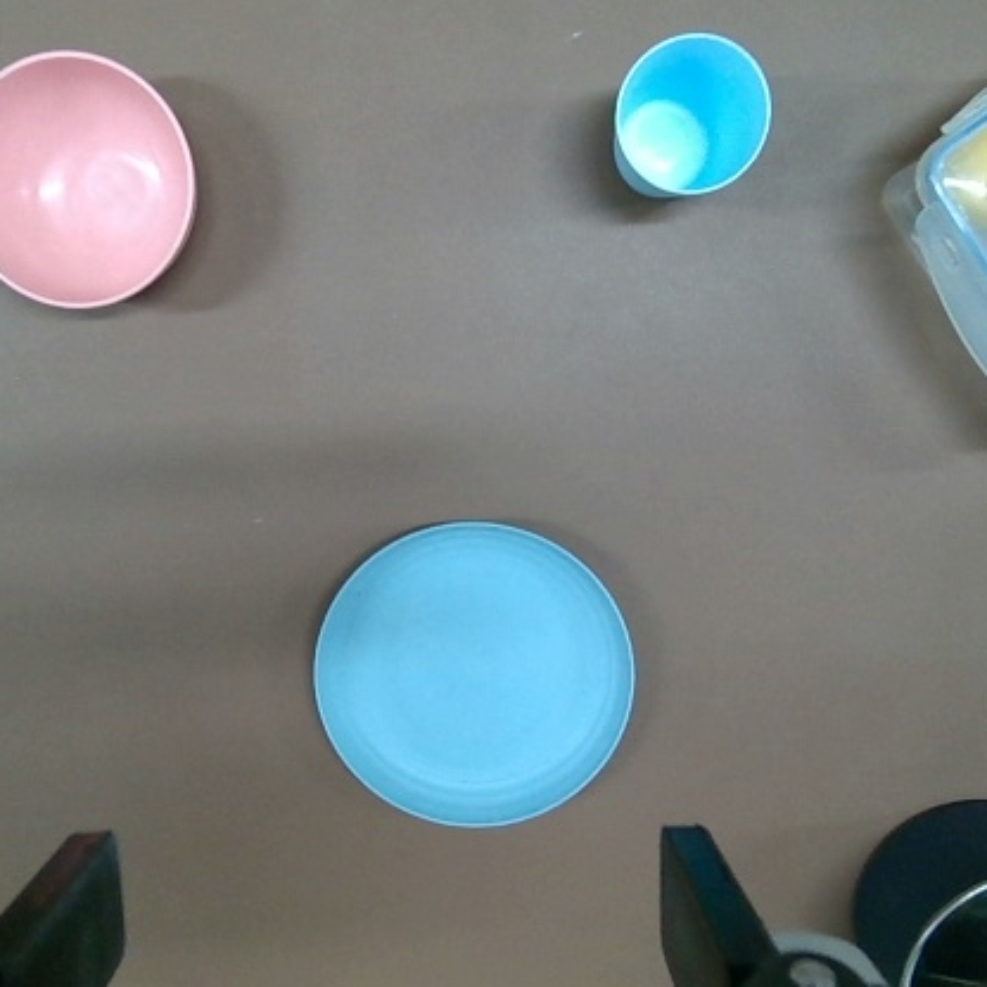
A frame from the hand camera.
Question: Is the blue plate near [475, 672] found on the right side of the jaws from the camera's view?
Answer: Yep

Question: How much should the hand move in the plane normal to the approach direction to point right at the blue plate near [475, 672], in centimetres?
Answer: Right: 2.9 centimetres, down: 9.8 centimetres

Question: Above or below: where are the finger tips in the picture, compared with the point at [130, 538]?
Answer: Below

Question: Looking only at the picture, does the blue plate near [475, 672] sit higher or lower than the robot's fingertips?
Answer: Higher

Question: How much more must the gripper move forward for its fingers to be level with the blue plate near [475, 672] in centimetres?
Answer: 42.5 centimetres

